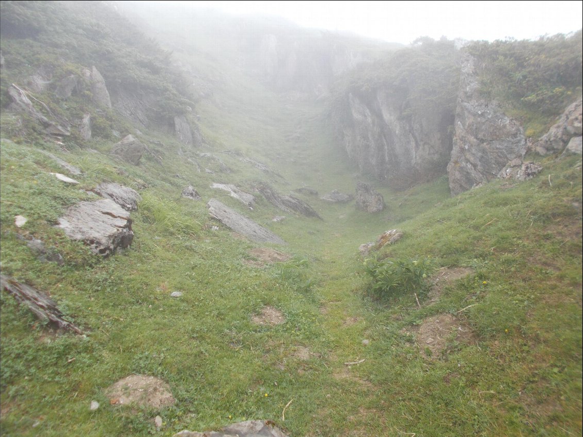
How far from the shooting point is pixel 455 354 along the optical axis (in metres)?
7.25

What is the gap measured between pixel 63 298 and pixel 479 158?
2243cm

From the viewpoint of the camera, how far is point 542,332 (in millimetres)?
6278

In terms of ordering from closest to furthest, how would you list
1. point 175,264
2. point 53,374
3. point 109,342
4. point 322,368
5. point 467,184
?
point 53,374 < point 109,342 < point 322,368 < point 175,264 < point 467,184

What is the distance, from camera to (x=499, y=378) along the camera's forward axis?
6289 mm

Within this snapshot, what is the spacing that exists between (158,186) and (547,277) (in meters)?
17.7

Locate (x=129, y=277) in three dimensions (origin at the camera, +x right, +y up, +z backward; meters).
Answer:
(-4.84, -1.76, -8.88)

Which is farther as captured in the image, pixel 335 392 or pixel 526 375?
pixel 335 392

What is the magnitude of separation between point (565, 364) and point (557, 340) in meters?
0.47

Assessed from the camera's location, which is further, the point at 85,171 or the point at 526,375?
the point at 85,171

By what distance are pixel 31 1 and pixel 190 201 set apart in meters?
13.1

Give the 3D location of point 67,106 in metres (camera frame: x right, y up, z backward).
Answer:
(-10.15, 5.11, -13.48)

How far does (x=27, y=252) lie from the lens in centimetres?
676

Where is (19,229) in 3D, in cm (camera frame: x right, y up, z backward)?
(-615, -25, -671)

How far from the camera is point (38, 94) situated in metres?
10.1

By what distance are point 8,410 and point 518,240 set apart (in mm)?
11922

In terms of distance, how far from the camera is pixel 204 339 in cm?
804

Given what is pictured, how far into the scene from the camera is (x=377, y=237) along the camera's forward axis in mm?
18458

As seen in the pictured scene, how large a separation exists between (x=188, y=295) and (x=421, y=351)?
6.98 m

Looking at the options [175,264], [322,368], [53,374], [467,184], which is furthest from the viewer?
[467,184]

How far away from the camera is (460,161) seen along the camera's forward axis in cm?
2194

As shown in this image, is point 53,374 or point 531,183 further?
point 531,183

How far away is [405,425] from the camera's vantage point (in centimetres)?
621
